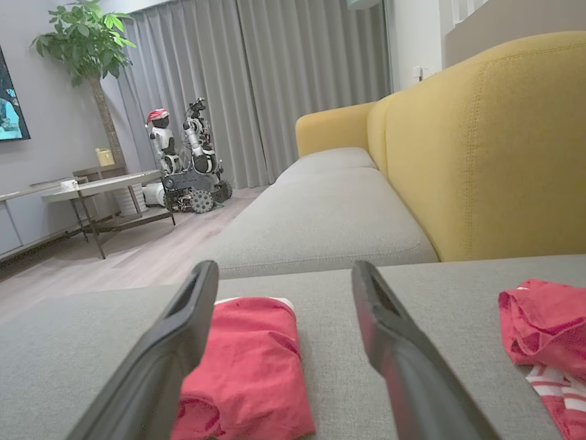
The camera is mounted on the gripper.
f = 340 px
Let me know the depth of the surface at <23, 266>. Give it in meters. 2.28 metres
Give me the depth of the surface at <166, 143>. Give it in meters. 3.71 metres
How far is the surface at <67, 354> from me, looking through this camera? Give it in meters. 0.41 metres
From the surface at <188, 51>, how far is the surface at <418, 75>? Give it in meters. 2.59 metres
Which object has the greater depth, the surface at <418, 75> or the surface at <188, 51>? the surface at <188, 51>
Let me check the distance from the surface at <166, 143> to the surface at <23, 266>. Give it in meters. 1.90 metres
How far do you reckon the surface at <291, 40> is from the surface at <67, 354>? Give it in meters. 3.76 metres
